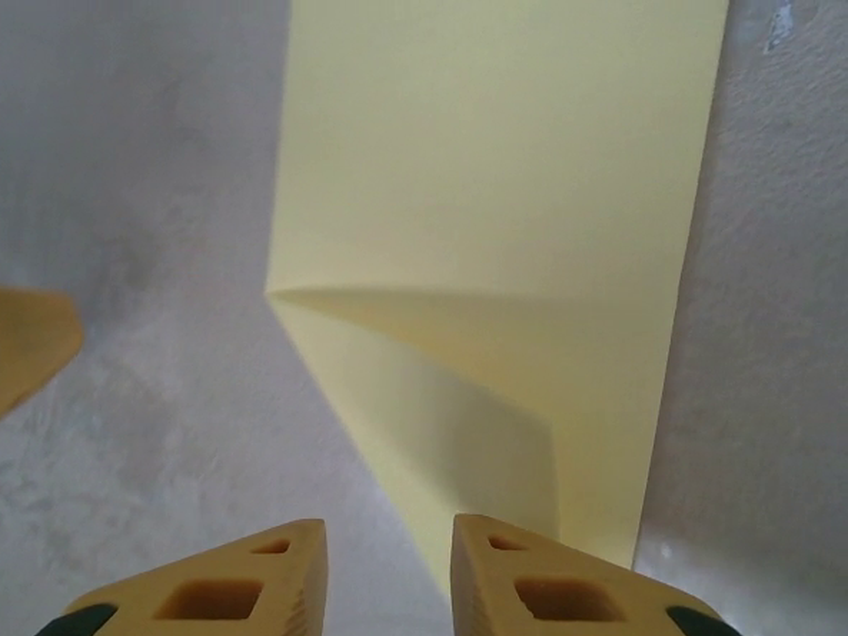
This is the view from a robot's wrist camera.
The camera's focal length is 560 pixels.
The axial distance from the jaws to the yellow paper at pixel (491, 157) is 5.3 cm.
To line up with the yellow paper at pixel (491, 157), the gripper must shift right.
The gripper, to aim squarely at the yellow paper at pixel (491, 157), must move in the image up.
